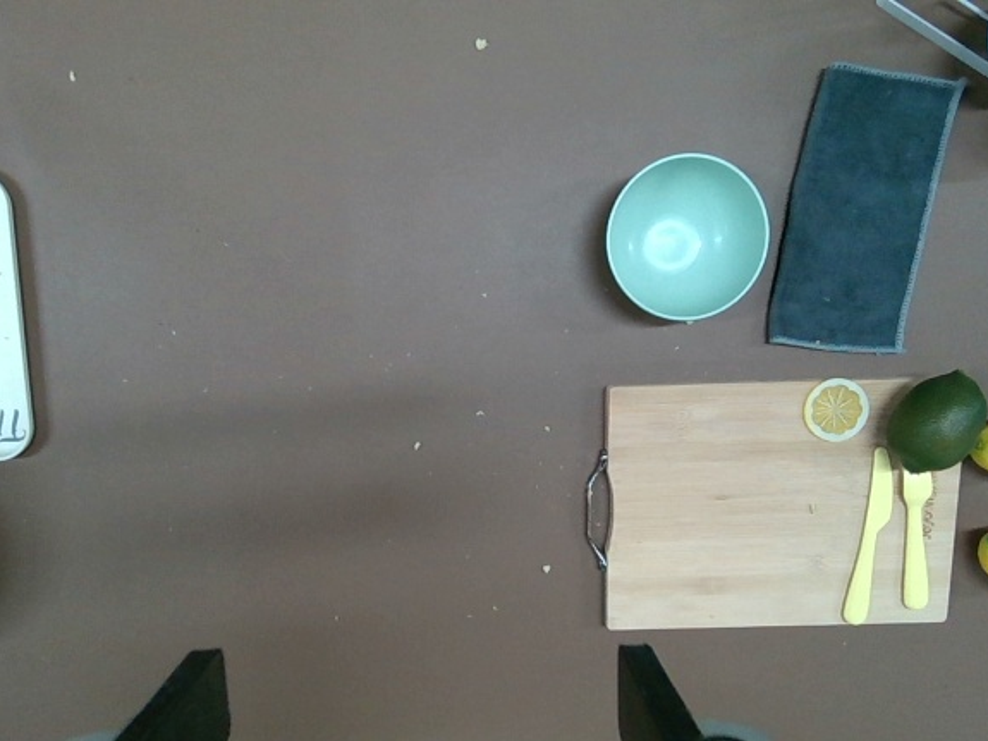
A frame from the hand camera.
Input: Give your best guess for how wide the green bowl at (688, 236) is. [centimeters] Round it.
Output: Approx. 13cm.
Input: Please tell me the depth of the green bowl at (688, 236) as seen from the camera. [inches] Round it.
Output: Approx. 23in.
